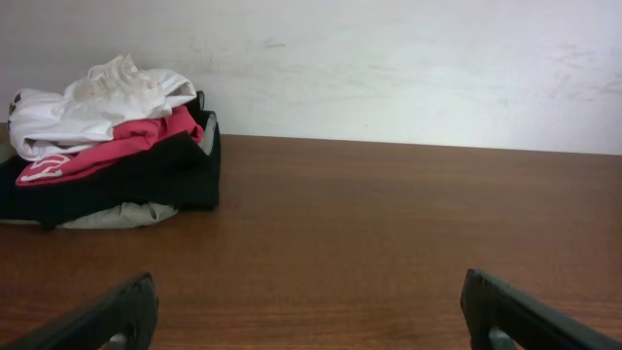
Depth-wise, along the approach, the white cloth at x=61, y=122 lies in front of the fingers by 30.7 centimetres.
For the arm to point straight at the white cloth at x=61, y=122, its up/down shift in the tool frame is 4.0 centimetres down.
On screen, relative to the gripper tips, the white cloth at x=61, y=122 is higher.
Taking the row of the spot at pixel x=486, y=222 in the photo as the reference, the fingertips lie below it.
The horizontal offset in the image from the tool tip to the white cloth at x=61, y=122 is 31.3 centimetres left.
